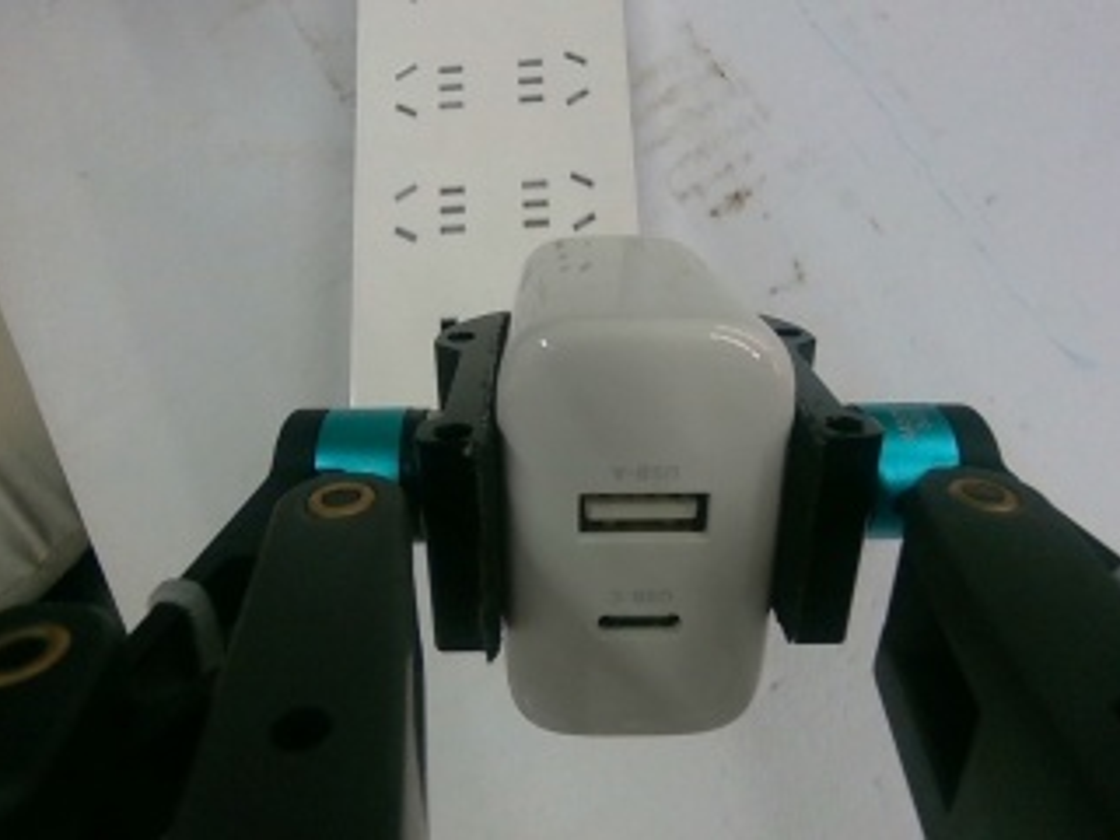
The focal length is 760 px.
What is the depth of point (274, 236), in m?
0.264
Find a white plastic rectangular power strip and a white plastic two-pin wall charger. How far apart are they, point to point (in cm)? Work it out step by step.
White plastic rectangular power strip: pixel (491, 78), depth ≈ 23.8 cm
White plastic two-pin wall charger: pixel (645, 372), depth ≈ 8.3 cm
Difference in the image plane ≈ 10.6 cm
Depth difference = 23.8 - 8.3 = 15.5 cm
Straight-line distance = sqrt(difference in the image plane^2 + depth difference^2) = sqrt(10.6^2 + 15.5^2) = 18.8 cm
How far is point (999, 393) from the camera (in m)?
0.238
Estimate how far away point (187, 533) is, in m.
0.245
